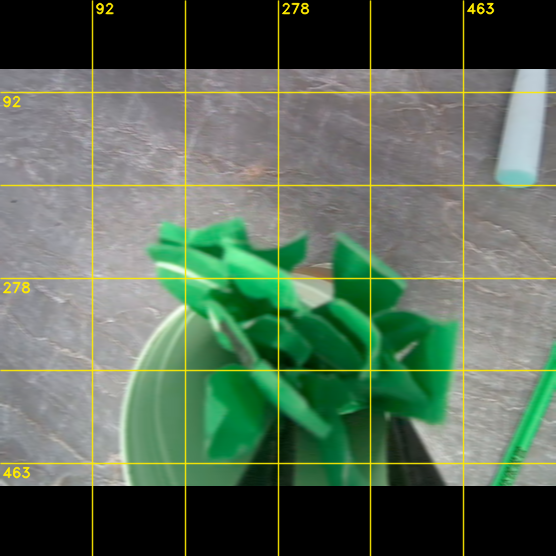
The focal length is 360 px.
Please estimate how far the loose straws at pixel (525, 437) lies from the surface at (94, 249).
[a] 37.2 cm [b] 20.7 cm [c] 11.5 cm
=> a
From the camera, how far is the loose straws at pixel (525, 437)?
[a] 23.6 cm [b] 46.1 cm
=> a
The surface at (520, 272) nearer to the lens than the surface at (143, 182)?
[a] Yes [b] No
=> a
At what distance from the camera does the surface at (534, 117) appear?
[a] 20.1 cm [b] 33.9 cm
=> a
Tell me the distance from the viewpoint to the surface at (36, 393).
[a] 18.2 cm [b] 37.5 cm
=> b
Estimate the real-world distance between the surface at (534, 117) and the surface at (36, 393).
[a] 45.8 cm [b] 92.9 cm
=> a
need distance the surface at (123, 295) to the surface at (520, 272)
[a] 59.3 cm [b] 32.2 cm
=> b
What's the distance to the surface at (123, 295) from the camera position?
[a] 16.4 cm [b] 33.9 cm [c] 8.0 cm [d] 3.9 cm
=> b
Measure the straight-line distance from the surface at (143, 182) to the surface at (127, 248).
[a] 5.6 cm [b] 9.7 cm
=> a
